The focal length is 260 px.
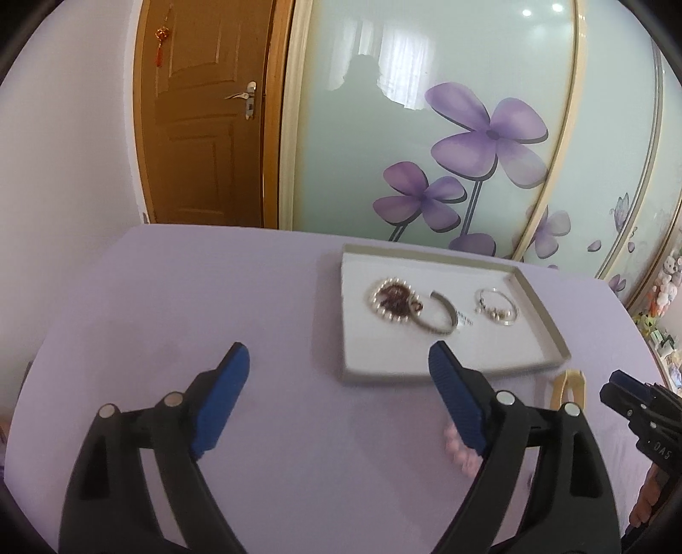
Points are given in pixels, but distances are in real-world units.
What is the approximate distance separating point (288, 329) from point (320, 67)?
1.958 feet

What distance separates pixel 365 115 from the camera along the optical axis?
55.9 cm

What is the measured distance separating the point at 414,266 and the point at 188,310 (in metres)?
0.30

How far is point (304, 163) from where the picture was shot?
25.46 inches

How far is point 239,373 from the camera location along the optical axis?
0.10m

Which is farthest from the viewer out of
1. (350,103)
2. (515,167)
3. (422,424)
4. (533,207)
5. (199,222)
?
(199,222)

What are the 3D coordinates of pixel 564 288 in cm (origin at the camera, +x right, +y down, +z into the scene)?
(46.9, 2.1, 39.6)

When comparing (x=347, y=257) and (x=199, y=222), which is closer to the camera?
(x=347, y=257)

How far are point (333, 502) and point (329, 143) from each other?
0.69m

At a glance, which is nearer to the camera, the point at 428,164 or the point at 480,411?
the point at 480,411

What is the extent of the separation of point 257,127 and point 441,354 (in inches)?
47.76

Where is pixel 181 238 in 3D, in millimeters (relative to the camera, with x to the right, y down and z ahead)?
(-253, -63, 360)

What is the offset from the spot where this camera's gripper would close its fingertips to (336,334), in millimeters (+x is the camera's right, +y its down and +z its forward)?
(-3, 23, 134)

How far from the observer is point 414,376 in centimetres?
20.9

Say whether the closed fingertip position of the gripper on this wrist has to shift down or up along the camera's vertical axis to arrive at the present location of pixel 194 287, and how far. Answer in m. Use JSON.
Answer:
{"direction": "up", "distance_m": 0.023}

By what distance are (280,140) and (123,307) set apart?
53.0cm

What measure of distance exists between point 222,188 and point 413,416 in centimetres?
133.8

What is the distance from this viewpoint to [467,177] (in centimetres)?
65.5

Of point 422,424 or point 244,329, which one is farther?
point 244,329

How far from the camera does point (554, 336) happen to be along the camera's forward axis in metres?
0.26

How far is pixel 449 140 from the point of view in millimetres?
591

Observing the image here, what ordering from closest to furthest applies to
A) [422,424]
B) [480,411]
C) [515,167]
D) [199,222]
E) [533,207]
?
[480,411], [422,424], [515,167], [533,207], [199,222]

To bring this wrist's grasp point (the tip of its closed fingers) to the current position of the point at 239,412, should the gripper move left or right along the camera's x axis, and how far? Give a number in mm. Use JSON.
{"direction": "left", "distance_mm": 84}

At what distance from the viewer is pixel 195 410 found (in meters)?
0.06

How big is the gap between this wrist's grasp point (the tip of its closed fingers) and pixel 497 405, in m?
0.08

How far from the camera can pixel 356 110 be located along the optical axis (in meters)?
0.55

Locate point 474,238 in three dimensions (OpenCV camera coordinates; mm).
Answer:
(449, -134, 786)
